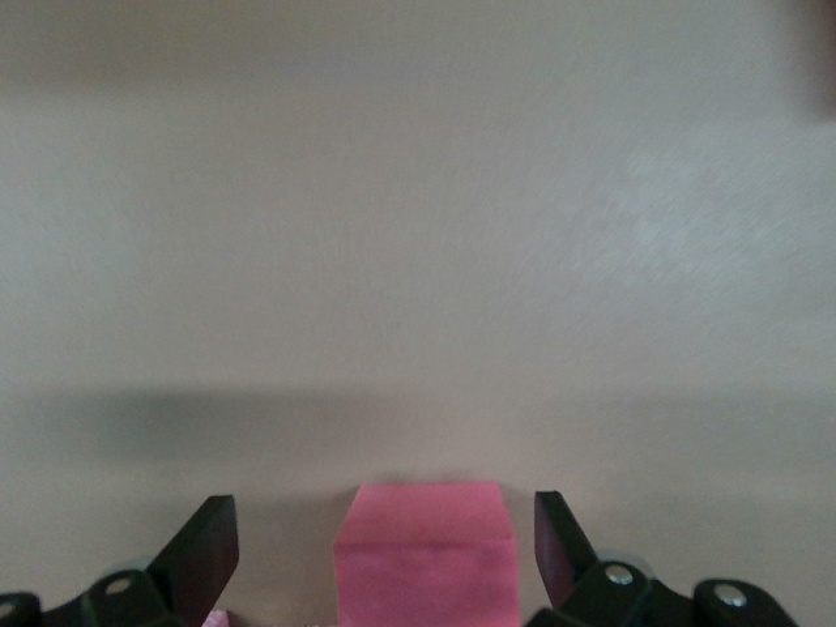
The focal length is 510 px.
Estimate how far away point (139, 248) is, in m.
0.23
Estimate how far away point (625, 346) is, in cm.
21.7
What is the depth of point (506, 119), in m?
0.22
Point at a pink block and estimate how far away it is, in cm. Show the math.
Pixel: (425, 554)
Edge pixels: (334, 558), (516, 553)
Apparent span = √((516 - 334)² + (558 - 553)²) = 182 px
True span ≈ 5.9 cm
Depth = focal length × true span / apparent span = 510 × 5.9 / 182 = 16.5 cm
